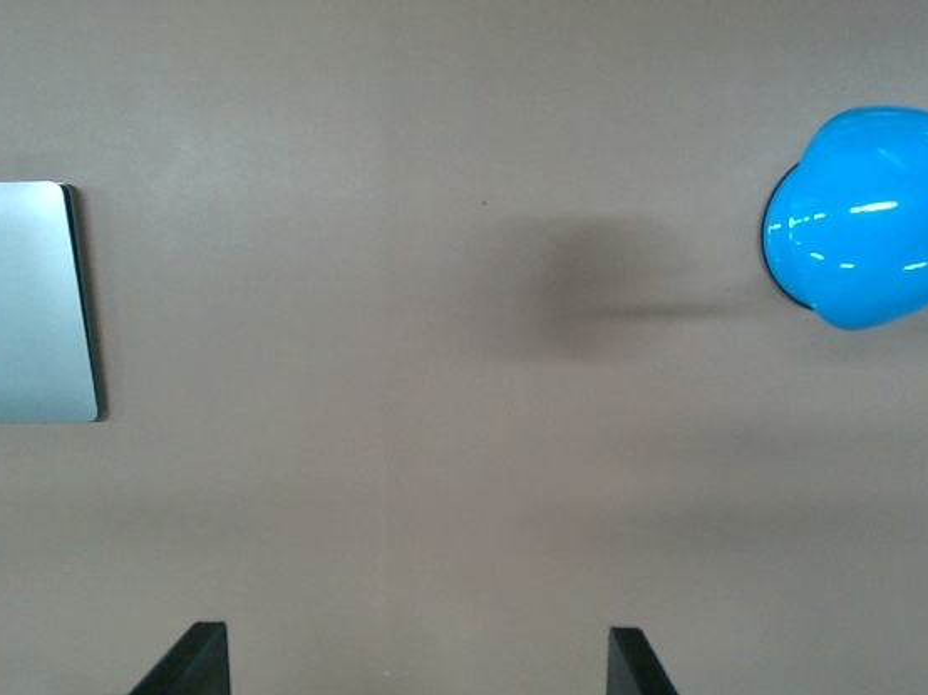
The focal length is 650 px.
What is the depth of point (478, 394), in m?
0.592
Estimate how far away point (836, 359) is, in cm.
57.8
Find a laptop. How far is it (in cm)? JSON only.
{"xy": [10, 350], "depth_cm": 58.5}
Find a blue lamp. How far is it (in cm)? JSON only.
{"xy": [881, 221], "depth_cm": 31.5}
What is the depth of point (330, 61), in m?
0.536
